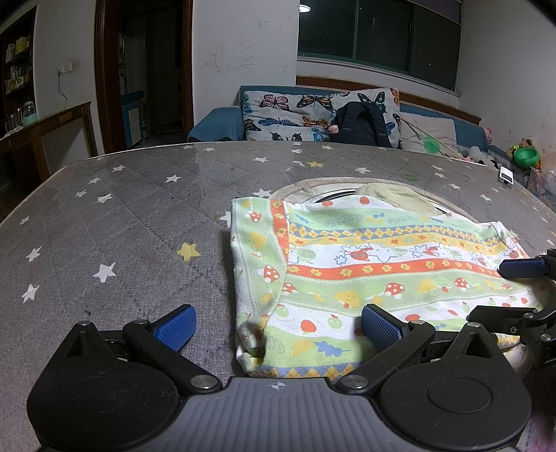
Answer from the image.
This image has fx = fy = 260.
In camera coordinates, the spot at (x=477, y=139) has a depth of 171 cm.
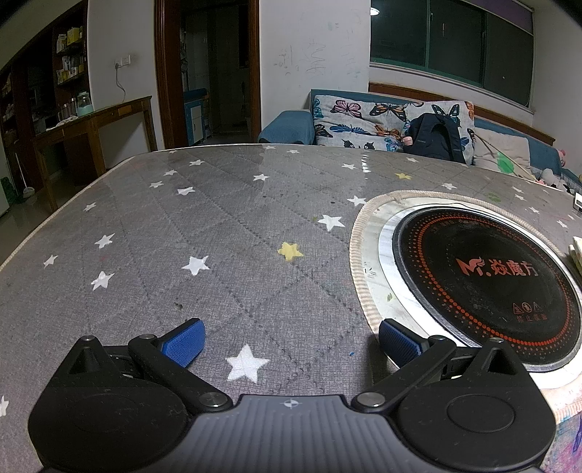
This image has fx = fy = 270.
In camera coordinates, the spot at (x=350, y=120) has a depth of 154 cm.
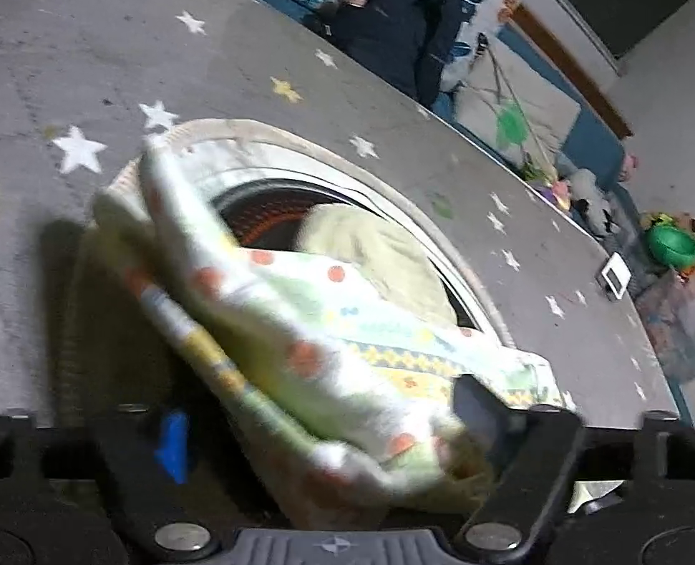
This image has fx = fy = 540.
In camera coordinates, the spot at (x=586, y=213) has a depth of 217 cm.
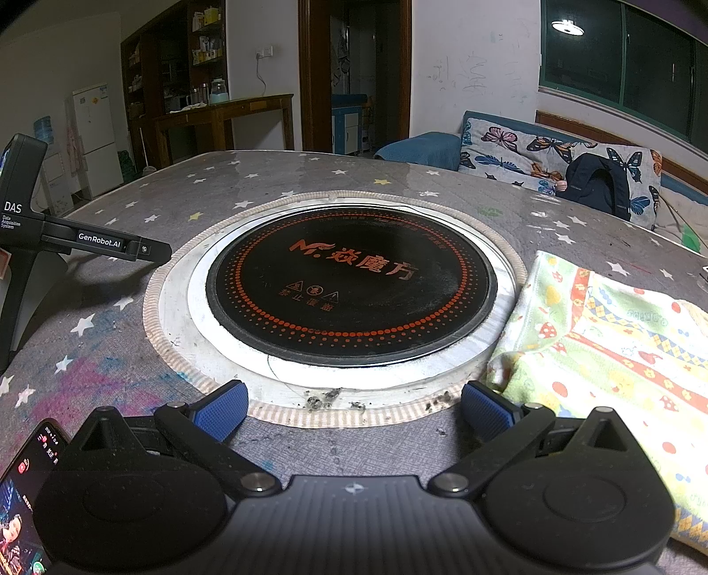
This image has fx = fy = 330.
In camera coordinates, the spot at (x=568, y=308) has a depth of 18 cm.
